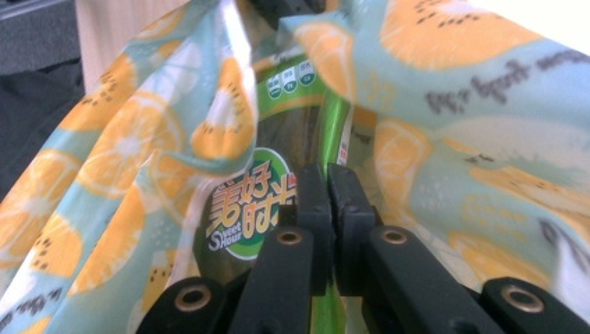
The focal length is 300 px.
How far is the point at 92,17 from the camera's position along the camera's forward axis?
0.764 feet

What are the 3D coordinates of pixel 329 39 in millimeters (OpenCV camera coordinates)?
(14, -52, 124)

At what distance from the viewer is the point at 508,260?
88mm

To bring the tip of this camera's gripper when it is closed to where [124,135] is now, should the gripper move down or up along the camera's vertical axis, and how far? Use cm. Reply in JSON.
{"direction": "up", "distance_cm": 2.0}

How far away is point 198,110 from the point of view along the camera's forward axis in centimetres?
15.3

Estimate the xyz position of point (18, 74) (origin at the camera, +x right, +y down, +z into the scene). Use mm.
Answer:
(-248, -83, 271)

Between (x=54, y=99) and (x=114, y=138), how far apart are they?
19.5 cm

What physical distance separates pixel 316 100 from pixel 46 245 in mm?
122

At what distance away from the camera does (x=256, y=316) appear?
1.93 inches

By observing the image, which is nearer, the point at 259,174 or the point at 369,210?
the point at 369,210

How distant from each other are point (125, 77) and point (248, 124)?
77 mm

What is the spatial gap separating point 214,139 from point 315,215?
0.267 feet

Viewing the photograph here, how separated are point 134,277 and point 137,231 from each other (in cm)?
1.6

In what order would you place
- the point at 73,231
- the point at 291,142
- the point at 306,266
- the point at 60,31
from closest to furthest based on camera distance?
the point at 306,266, the point at 73,231, the point at 291,142, the point at 60,31

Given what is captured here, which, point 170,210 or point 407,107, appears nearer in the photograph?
point 407,107

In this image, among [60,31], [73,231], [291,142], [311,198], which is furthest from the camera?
[60,31]

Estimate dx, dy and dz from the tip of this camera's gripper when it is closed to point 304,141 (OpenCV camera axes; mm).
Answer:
(-4, -18, 26)

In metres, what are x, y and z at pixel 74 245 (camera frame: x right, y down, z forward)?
(-0.090, 0.032, 0.123)

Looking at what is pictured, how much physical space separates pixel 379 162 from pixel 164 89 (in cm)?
10.9

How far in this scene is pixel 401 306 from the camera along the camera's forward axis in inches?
2.11

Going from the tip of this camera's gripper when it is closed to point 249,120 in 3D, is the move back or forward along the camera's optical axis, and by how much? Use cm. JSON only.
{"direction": "forward", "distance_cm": 3.0}

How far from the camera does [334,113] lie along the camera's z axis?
119mm

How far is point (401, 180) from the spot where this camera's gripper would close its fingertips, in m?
0.030

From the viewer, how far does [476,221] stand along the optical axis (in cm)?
9.1

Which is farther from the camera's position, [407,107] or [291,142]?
[291,142]

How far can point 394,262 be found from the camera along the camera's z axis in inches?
2.41

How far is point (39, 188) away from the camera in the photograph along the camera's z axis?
13.6cm
